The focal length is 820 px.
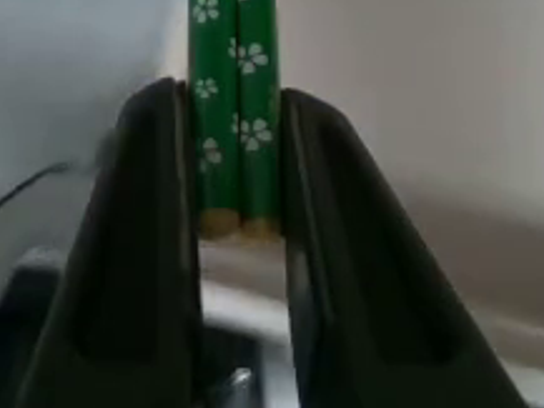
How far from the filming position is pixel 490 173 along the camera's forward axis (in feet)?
2.087

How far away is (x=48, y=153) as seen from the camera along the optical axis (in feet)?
3.506

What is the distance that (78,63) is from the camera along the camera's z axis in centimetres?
105.4

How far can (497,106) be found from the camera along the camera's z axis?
63.2cm

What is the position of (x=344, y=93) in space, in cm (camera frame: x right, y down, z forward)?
(5.5, -8.7, 65.0)

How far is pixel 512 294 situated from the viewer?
63.7cm

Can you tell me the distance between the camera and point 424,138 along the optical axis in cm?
64.3

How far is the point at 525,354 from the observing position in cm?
46.9

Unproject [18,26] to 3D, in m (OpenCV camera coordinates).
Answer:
(-0.342, -0.240, 1.067)

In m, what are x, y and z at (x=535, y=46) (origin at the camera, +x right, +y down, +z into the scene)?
(0.191, -0.117, 0.624)

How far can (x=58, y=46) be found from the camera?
3.473 ft

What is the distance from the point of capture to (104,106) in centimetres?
104.7
